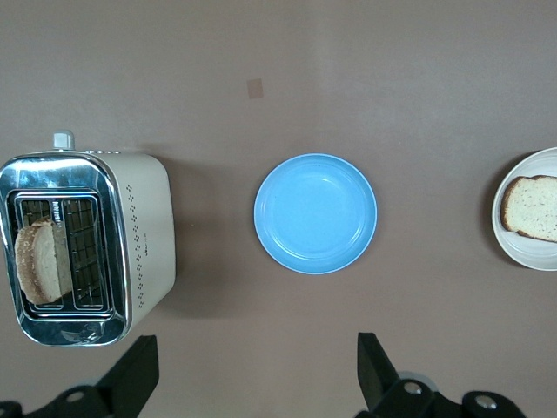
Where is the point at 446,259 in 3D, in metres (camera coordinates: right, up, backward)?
(0.281, -0.080, -0.572)

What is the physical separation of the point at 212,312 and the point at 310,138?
0.350 metres

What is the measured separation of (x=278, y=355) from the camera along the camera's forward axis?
0.616m

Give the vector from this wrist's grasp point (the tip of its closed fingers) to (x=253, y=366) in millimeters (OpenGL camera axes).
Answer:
(-41, -222, -458)

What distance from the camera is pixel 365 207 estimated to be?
21.61 inches

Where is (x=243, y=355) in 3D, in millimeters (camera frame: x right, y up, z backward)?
(-70, -263, -620)

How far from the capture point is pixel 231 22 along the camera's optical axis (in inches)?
20.83

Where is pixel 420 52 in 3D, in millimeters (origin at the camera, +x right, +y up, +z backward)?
(218, 250, -523)

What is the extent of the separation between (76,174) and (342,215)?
1.256 ft

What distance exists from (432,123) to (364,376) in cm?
49.9

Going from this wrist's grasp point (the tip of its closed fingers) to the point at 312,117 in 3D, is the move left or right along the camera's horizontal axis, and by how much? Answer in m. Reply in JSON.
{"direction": "right", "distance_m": 0.062}

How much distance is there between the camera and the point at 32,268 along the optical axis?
1.225 ft

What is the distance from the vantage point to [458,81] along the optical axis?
52.6 cm

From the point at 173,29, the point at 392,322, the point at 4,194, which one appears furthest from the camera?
the point at 392,322

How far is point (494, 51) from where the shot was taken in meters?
0.517

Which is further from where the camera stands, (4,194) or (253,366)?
(253,366)

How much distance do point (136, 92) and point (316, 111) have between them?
0.979 ft

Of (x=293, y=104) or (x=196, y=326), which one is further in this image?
(x=196, y=326)

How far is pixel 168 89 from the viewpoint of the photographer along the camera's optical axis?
1.805 ft

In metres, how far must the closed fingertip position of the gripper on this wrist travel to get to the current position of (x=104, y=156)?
0.360

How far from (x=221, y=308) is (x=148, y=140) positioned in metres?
0.319

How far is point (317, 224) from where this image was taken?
56.4 centimetres

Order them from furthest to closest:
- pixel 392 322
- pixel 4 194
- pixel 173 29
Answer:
pixel 392 322 → pixel 173 29 → pixel 4 194

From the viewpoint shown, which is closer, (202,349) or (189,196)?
(189,196)

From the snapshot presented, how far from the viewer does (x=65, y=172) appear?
0.391 meters

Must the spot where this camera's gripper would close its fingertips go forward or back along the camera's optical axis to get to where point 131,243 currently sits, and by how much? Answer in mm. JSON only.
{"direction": "forward", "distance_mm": 262}

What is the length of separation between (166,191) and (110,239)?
15.4cm
